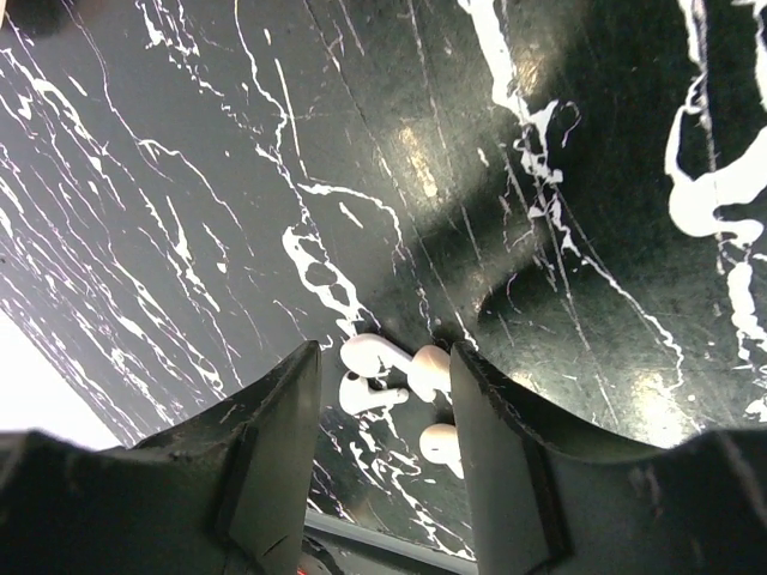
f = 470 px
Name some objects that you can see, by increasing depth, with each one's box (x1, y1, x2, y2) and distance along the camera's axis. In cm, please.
1. white mushroom-shaped plastic piece: [340, 334, 449, 402], 18.2 cm
2. white mushroom-shaped plastic piece: [419, 424, 464, 479], 18.4 cm
3. white mushroom-shaped plastic piece: [339, 371, 410, 416], 20.1 cm

